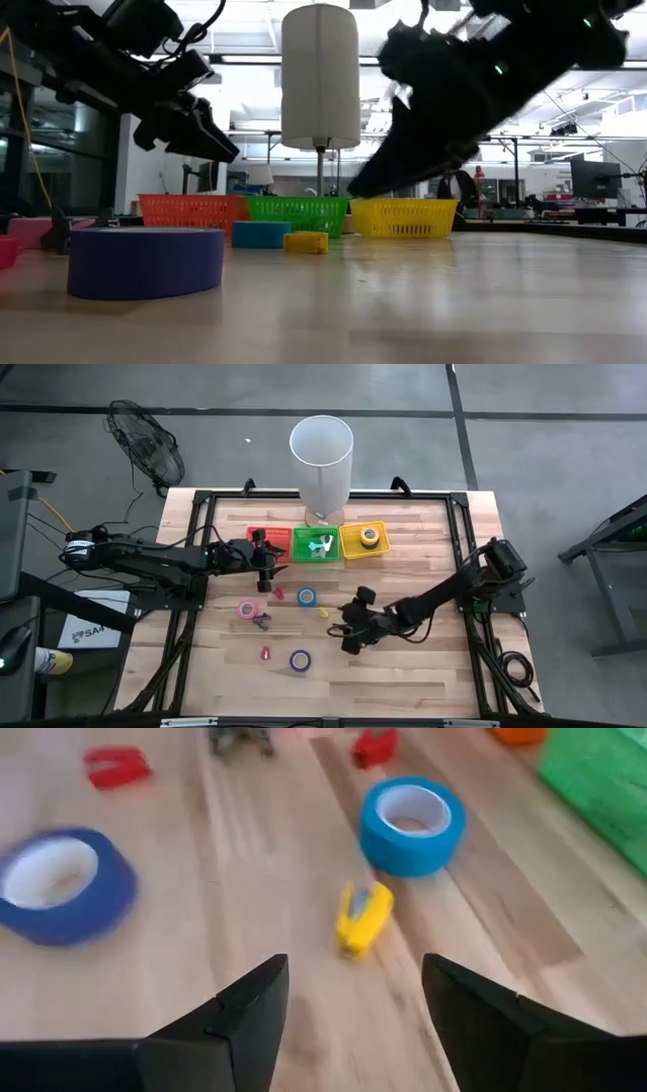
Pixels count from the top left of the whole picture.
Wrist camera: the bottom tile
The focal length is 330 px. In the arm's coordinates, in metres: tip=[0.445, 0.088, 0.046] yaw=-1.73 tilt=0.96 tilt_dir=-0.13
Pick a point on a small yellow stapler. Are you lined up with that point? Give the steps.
Small yellow stapler: at (363, 917)
Where the gripper would land if it went straight down: (357, 1014)
Offset right in the picture ≈ 0.004 m
Offset up in the picture ≈ 0.041 m
Picture right, in the arm's axes = (cos(yaw), sin(yaw)) = (cos(-1.73), sin(-1.73)) = (-0.159, -0.987)
Picture up, in the arm's axes = (-sin(yaw), cos(yaw)) = (0.987, -0.159)
Move = offset right × picture right + offset up × picture up = 0.004 × (-0.159, -0.987) + 0.041 × (0.987, -0.159) = (0.040, -0.010) m
Goal = tip + move = (0.445, 0.088) + (0.040, -0.010) = (0.485, 0.078) m
Distance to move = √(0.040² + (-0.010)²) = 0.041 m
Lined up (within 0.02 m)? 0.041 ≥ 0.02, so no
